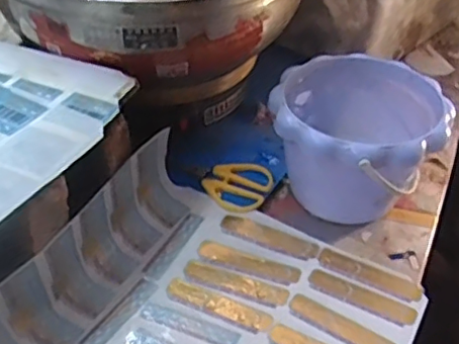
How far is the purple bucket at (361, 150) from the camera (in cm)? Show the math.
Endpoints: (268, 111), (455, 111)
Real size ≈ 18.0 cm
Size in the image = 455 − 268 = 187 px
Focal length ≈ 620 px
Distance from the camera = focal length × real size ÷ size in the image = 620 × 18.0 ÷ 187 = 59.7 cm
